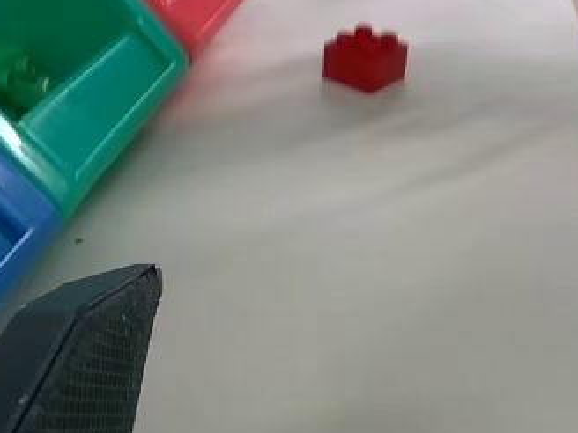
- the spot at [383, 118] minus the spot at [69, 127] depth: 9.9 cm
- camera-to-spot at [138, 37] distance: 28.4 cm
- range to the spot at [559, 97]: 34.3 cm
